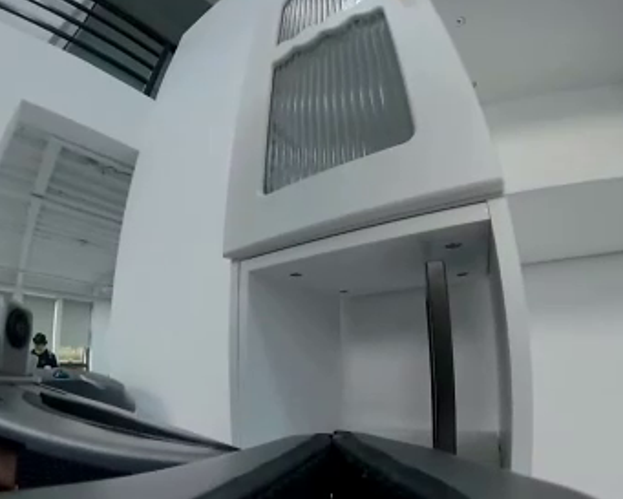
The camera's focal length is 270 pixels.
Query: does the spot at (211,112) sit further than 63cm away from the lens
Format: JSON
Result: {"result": true}
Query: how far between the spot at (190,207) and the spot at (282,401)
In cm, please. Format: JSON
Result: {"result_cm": 87.4}
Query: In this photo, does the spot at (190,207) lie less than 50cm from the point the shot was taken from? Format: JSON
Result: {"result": false}
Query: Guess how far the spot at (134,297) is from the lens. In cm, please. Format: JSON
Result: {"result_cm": 114.7}
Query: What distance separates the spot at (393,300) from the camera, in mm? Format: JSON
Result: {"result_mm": 447}
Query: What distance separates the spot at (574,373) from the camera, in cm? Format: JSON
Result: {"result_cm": 26.7}
